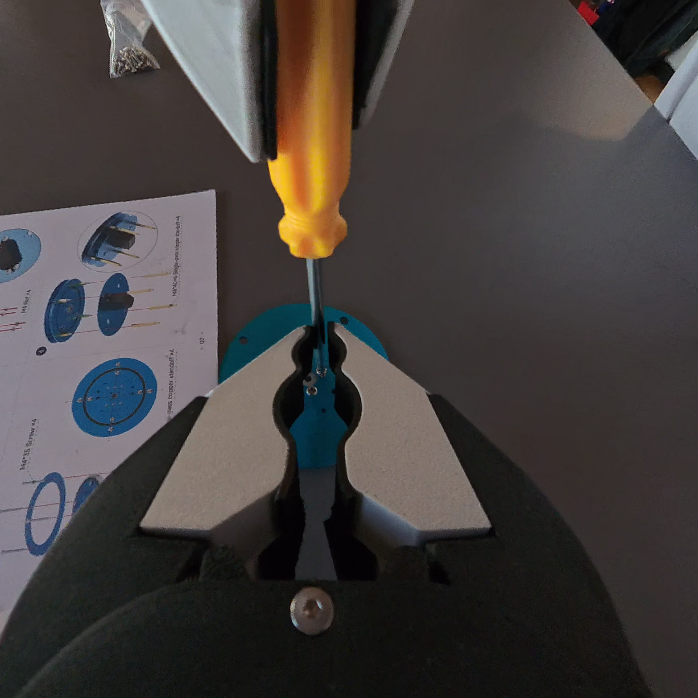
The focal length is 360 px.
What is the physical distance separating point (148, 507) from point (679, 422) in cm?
21.0

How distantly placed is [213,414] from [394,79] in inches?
11.60

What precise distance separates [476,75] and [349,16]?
284 millimetres

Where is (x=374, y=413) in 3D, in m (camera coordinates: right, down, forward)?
(0.006, 0.016, 0.090)

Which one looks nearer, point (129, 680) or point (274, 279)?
point (129, 680)

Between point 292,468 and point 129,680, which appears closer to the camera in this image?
point 129,680

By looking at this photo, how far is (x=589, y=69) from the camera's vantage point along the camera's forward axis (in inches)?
11.24

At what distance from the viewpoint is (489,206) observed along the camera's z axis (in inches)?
8.78

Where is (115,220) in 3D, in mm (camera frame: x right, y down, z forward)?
(-142, -77, 209)

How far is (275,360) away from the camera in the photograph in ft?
0.35

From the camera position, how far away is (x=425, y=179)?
9.14 inches

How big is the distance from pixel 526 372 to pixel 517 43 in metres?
0.28

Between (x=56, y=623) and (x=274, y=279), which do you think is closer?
(x=56, y=623)

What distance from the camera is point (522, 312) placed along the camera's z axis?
19.1 cm

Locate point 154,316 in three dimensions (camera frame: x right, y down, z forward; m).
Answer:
(-0.103, -0.016, 0.181)

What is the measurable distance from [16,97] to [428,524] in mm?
394

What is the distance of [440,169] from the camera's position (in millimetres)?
236

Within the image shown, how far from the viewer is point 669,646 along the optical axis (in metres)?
0.13

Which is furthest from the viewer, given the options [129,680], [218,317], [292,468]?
[218,317]

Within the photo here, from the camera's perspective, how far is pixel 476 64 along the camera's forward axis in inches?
11.29

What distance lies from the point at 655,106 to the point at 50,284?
0.40 meters

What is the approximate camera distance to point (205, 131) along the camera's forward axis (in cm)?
24.7

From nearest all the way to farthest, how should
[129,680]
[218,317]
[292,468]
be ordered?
1. [129,680]
2. [292,468]
3. [218,317]
